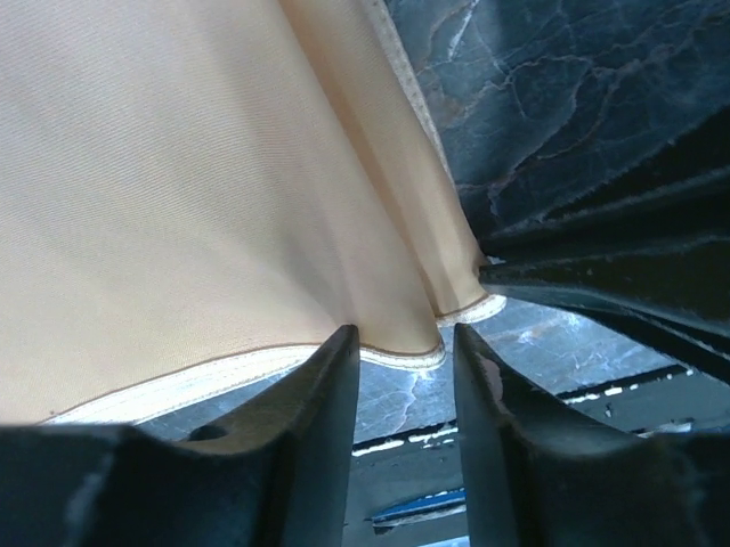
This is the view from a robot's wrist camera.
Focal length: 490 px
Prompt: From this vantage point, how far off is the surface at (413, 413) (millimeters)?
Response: Looking through the camera, the surface at (413, 413) is about 204 mm away.

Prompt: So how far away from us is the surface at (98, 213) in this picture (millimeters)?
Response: The surface at (98, 213) appears at a camera distance of 133 mm.

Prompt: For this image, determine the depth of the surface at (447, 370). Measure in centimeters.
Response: The surface at (447, 370) has a depth from the camera of 19 cm.

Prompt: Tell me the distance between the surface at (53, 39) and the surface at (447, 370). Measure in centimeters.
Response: From the surface at (53, 39) to the surface at (447, 370) it is 15 cm.

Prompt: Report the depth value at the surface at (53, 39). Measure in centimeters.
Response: From the viewpoint of this photo, the surface at (53, 39) is 10 cm away.

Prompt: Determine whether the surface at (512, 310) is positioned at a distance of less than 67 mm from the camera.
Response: No

